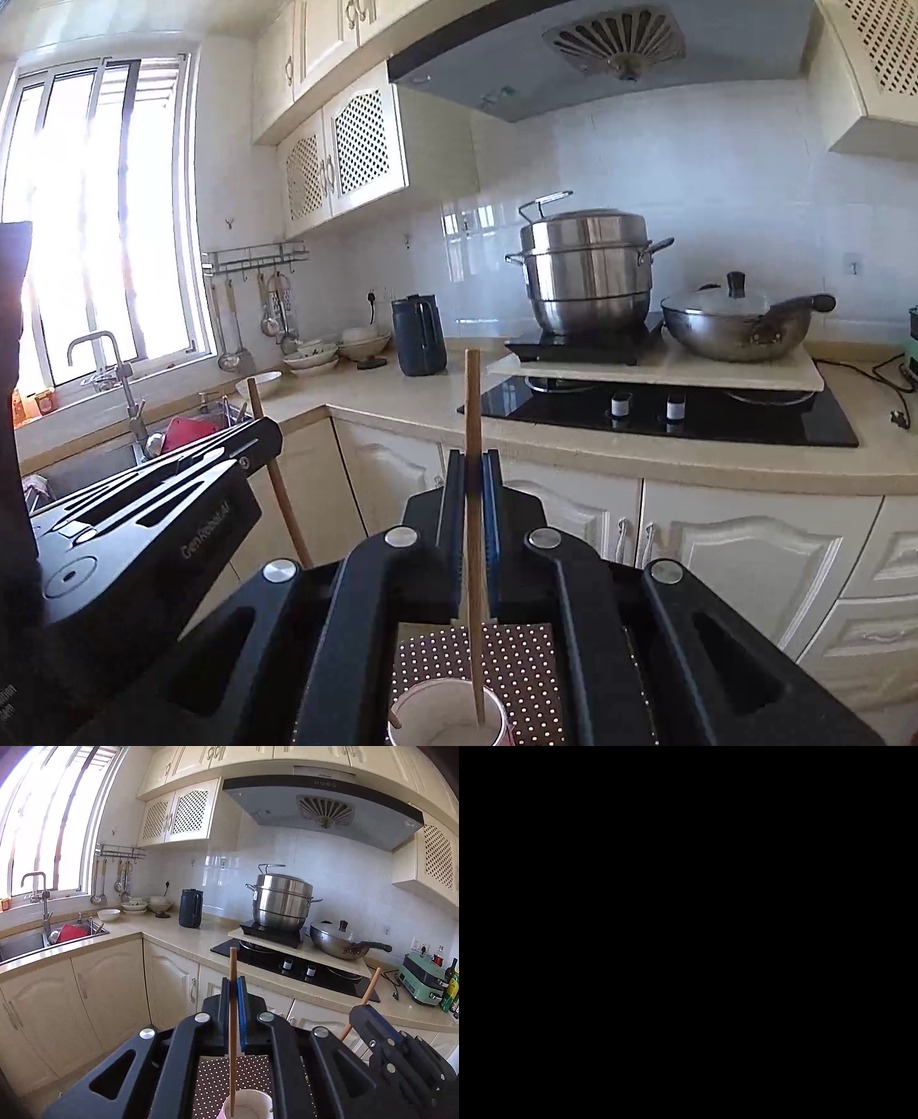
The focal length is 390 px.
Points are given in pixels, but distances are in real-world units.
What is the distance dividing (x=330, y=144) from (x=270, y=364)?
862mm

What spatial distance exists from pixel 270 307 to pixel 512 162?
1049 millimetres

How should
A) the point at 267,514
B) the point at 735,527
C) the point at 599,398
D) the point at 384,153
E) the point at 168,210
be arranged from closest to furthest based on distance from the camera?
1. the point at 735,527
2. the point at 599,398
3. the point at 267,514
4. the point at 384,153
5. the point at 168,210

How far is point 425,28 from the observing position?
734 mm

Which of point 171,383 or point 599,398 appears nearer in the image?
point 599,398

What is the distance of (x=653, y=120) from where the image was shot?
2.577 feet

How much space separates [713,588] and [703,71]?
1.123 metres

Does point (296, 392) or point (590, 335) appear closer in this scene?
point (590, 335)

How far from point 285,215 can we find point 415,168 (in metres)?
0.733

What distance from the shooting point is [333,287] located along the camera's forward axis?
63.90 inches

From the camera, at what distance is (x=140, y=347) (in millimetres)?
1094

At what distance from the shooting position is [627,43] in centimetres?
54.4

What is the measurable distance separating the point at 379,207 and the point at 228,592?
1.229m

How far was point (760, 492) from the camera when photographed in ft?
1.325

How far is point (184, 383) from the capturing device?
1163 millimetres

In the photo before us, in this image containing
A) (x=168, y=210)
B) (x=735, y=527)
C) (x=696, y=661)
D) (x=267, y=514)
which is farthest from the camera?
(x=168, y=210)

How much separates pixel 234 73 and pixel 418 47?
118.2cm

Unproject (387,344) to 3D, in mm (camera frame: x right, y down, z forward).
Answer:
(-303, -121, 1642)

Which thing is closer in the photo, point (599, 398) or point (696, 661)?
point (696, 661)

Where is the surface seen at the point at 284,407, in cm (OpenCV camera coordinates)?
(-49.4, 9.9, 103.2)

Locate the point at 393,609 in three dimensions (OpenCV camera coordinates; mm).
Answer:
(-13, 45, 63)

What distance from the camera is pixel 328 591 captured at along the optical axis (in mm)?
68

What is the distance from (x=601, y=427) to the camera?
24.55 inches
